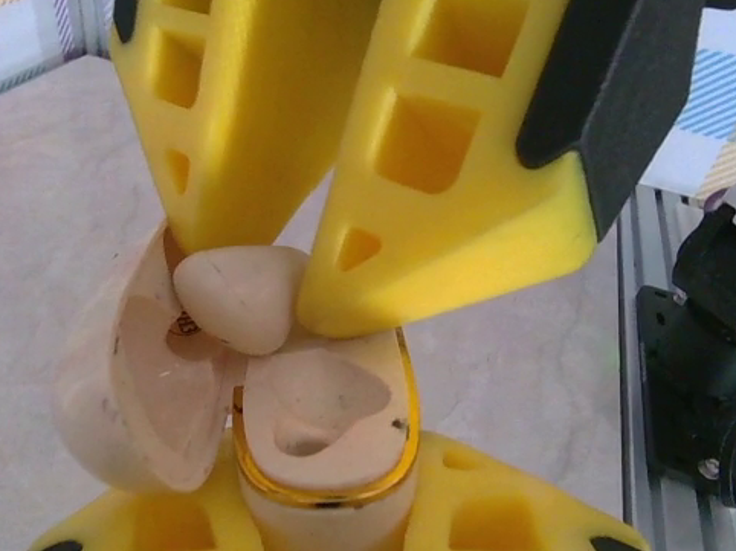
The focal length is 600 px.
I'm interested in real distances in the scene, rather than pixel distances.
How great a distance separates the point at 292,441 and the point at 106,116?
692mm

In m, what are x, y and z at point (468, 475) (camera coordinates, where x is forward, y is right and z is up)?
(0.073, 0.012, -0.024)

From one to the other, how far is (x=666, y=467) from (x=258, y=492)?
16.25 inches

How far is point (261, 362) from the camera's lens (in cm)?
7.7

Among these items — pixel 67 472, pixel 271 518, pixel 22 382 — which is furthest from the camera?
pixel 22 382

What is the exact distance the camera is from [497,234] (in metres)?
0.061

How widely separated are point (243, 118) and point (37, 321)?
1.341 feet

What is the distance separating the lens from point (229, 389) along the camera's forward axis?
7.7 cm

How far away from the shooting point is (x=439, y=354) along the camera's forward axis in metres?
0.462

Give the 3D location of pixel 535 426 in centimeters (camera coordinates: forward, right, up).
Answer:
(42.4, 11.4, -10.3)

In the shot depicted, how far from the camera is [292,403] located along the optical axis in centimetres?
7.4

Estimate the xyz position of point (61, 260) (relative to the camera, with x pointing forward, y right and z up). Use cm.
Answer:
(47.3, -25.0, 1.2)

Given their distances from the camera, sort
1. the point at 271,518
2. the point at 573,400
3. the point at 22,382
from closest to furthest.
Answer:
1. the point at 271,518
2. the point at 22,382
3. the point at 573,400

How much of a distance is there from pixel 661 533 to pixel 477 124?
39.7cm

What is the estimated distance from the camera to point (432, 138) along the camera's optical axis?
2.83 inches

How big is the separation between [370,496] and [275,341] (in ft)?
0.078

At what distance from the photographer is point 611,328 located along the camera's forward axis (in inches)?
20.31

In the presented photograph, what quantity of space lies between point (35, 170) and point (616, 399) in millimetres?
554

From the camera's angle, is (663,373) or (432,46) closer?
(432,46)

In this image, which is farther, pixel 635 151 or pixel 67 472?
pixel 67 472

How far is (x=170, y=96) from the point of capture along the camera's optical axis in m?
0.086

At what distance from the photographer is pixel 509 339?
486mm

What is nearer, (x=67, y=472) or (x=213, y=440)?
(x=213, y=440)
